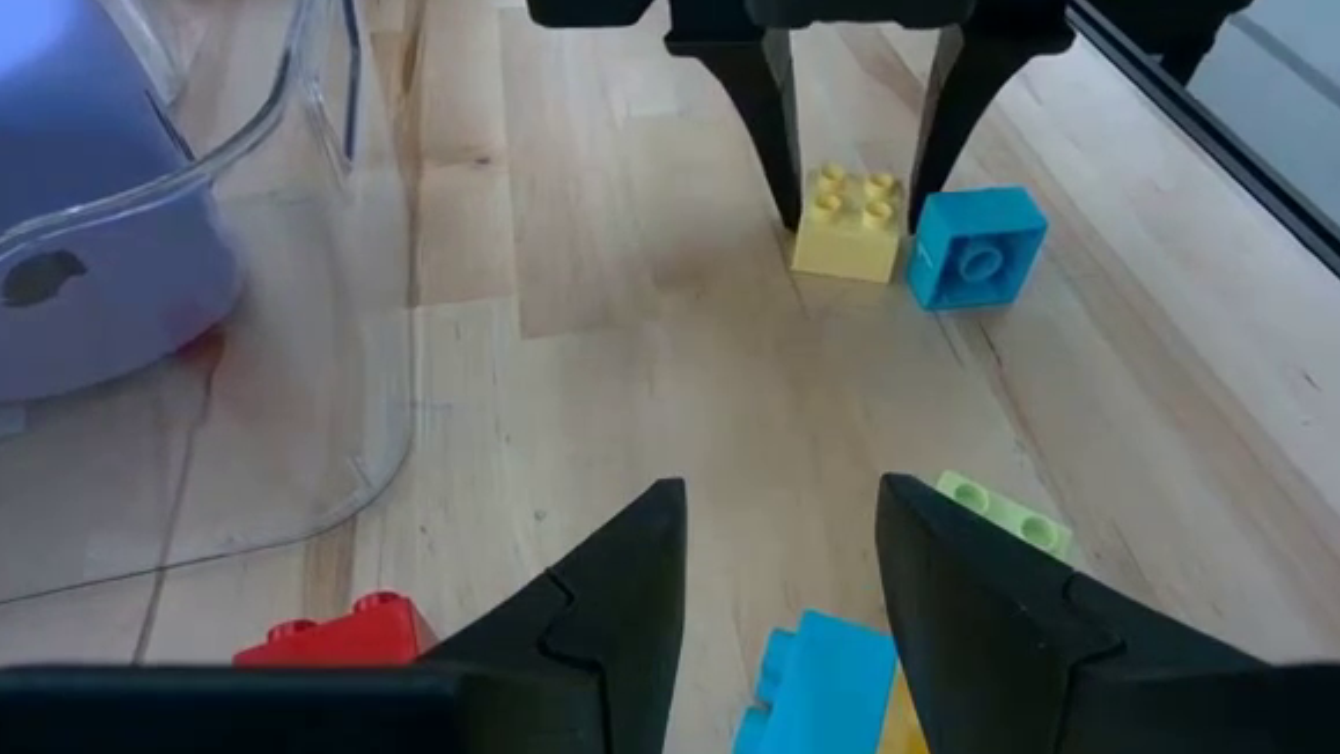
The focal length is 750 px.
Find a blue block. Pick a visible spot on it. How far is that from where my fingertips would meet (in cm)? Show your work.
Where the fingertips would meet: pixel (788, 506), depth ≈ 11.0 cm
Blue block: pixel (982, 227), depth ≈ 21.8 cm
Forward = object depth - fingertip depth = 21.8 - 11.0 = 10.8 cm
Right of the fingertips ≈ 6.7 cm
Down from the fingertips ≈ -6.2 cm
Total distance = sqrt(forward^2 + right^2 + down^2) = sqrt(10.8^2 + 6.7^2 + (-6.2)^2) = 14.1 cm
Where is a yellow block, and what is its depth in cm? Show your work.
Position in the image: (848, 239)
Edges: (842, 276), (860, 173)
Apparent span = sqrt((860 - 842)^2 + (276 - 173)^2) = 105 px
Physical span ≈ 3.6 cm
Depth = focal length * physical span / apparent span = 750 * 3.6 / 105 = 25.7 cm
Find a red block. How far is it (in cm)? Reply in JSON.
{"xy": [380, 634], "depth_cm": 13.9}
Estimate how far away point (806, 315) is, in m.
0.237
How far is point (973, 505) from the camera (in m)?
0.172
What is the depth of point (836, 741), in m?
0.130
